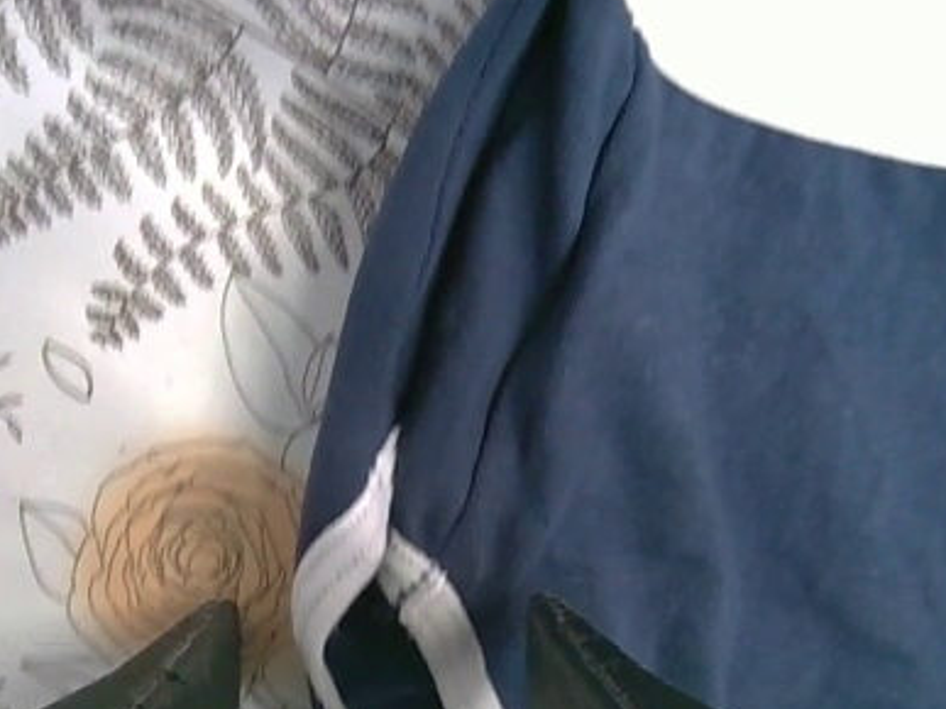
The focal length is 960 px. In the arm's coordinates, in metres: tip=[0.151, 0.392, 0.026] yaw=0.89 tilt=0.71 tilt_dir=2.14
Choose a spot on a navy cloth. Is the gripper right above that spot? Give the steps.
Navy cloth: at (727, 385)
Going straight down, the gripper lands at: (380, 623)
Error right in the image ≈ 0.060 m
Error up in the image ≈ 0.036 m
Image right, in the arm's axes = (cos(yaw), sin(yaw)) = (cos(0.89), sin(0.89)) = (0.629, 0.777)
Image up, in the arm's axes = (-sin(yaw), cos(yaw)) = (-0.777, 0.629)
Move = error right × image right + error up × image up = 0.060 × (0.629, 0.777) + 0.036 × (-0.777, 0.629) = (0.010, 0.069) m
Goal = tip + move = (0.151, 0.392) + (0.010, 0.069) = (0.161, 0.461) m
Length of the move = √(0.010² + 0.069²) = 0.070 m
Lined up (within 0.02 m)? 0.070 ≥ 0.02, so no
